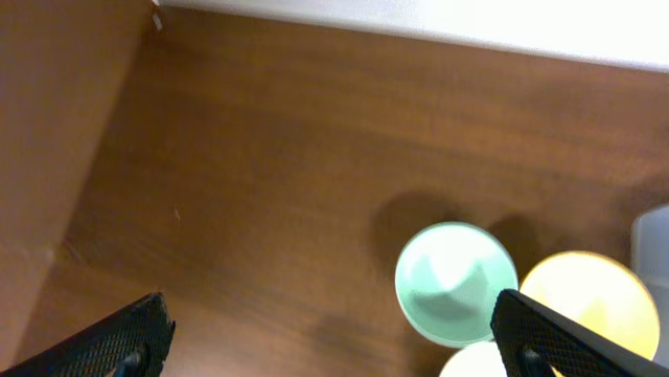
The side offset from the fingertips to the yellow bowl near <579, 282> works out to twenty-six centimetres to the right.
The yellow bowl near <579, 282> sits thirty-six centimetres from the camera.
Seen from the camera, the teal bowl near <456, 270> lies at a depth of thirty-nine centimetres.
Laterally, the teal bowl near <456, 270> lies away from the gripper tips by fourteen centimetres to the right.
